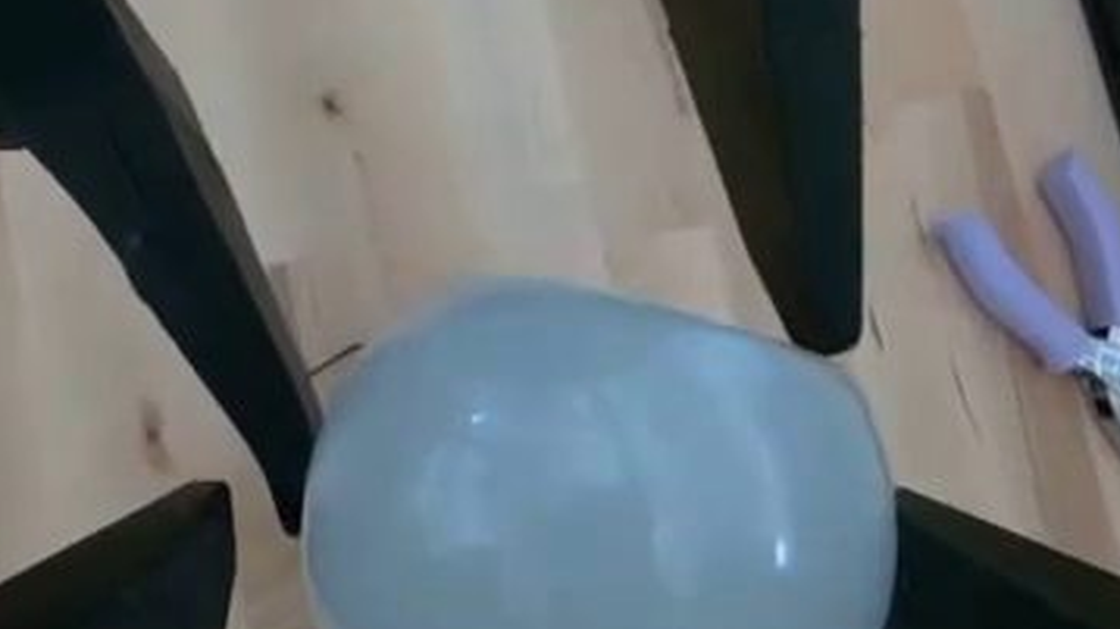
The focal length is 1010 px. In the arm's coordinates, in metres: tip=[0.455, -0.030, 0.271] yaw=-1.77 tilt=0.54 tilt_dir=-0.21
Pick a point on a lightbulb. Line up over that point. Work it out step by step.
Lightbulb: at (589, 561)
Where the gripper would land: (551, 511)
Error right in the picture ≈ 0.001 m
Error up in the picture ≈ -0.005 m
Picture right, in the arm's axes = (cos(yaw), sin(yaw)) = (cos(-1.77), sin(-1.77)) = (-0.198, -0.980)
Picture up, in the arm's axes = (-sin(yaw), cos(yaw)) = (0.980, -0.198)
Move = error right × picture right + error up × picture up = 0.001 × (-0.198, -0.980) + (-0.005) × (0.980, -0.198) = (-0.005, 0.000) m
Goal = tip + move = (0.455, -0.030) + (-0.005, 0.000) = (0.450, -0.030) m
Length of the move = √((-0.005)² + 0.000²) = 0.005 m
Lined up already (within 0.02 m)? 0.005 < 0.02, so yes
